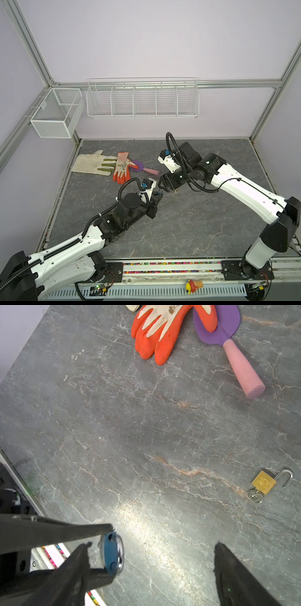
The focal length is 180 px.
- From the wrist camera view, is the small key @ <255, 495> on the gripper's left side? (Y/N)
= N
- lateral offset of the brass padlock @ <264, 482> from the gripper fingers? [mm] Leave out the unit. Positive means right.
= +169
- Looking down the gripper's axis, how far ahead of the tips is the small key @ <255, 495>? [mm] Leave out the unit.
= 154
